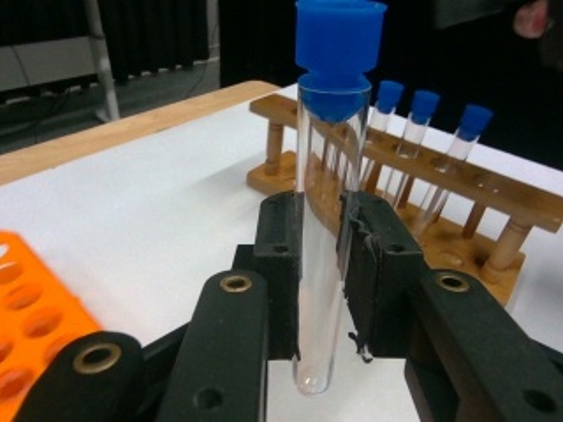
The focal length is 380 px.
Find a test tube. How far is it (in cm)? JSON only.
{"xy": [326, 264], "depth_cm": 8.2}
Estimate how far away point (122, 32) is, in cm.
210.2
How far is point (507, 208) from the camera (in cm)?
23.4
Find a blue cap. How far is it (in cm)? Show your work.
Location: (338, 53)
Opposite edges: (296, 60), (375, 60)
Apparent size = 375 - 296 = 79 px
Actual size ≈ 1.2 cm
Depth = focal length × actual size / apparent size = 380 × 1.2 / 79 = 5.8 cm
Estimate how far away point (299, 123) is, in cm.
6.7
